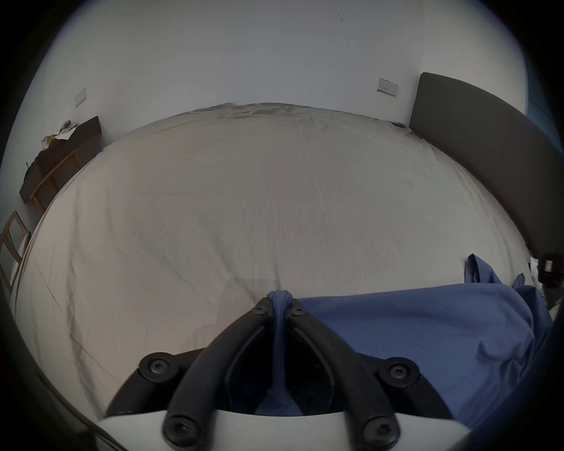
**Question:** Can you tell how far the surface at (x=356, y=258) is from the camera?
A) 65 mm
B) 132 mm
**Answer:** B) 132 mm

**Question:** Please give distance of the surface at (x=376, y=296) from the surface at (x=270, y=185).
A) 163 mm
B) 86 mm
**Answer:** A) 163 mm

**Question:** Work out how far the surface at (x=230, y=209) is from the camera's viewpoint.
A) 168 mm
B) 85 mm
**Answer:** A) 168 mm

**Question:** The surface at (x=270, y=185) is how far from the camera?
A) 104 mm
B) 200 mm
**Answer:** B) 200 mm

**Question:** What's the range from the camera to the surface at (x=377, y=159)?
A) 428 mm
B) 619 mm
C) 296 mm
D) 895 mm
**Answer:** C) 296 mm

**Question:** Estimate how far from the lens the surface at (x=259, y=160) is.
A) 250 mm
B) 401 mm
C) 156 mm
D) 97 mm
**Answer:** A) 250 mm

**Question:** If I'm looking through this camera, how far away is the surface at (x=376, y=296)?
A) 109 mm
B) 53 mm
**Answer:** A) 109 mm

